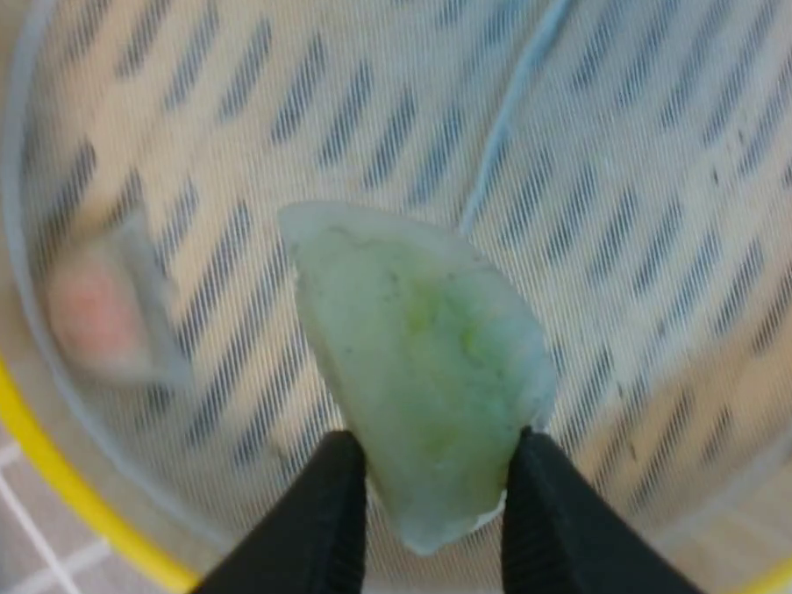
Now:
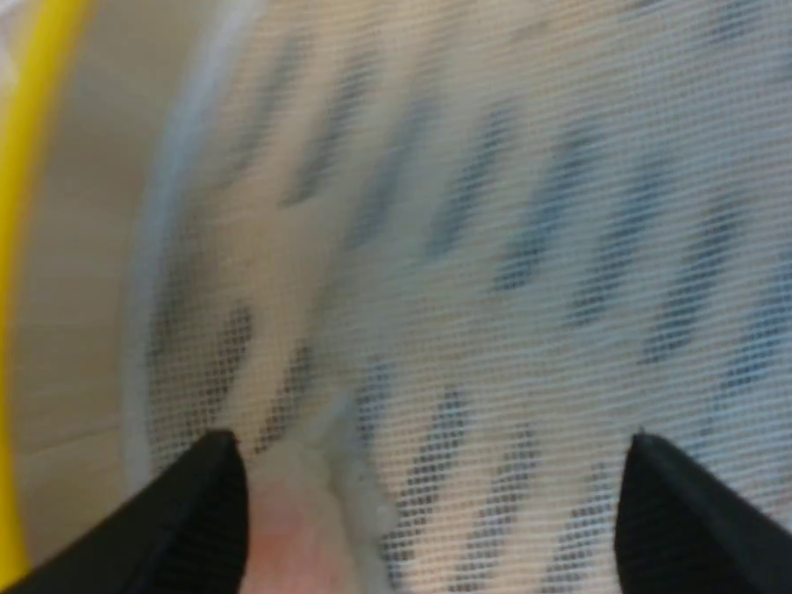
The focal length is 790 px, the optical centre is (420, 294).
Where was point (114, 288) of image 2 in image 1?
out of view
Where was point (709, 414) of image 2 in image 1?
[393, 182]
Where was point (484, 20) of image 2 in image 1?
out of view
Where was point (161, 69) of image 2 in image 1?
out of view
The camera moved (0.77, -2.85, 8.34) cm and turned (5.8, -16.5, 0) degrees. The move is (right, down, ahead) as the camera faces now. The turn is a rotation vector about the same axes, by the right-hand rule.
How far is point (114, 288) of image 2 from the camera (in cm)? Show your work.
In image 1: out of view, so can't triangulate
Depth by eye ~ 14.0 cm
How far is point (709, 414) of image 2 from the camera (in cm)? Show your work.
In image 1: (393, 182)
Lens distortion: small
Without the rotation = (393, 182) rotated by (-5.8, 16.5, 0) degrees = (624, 261)
Disparity in y = 261 - 414 = -153 px
Pixels from centre = 261 - 294 = -33 px
Depth = (focal length * move down - pixels from centre * move ahead) / disparity = (790 * (-2.85) - (-33) * 8.34) / (-153) = (-2251.5 - (-275.22)) / (-153) = -1976.28 / (-153) = 12.9 cm
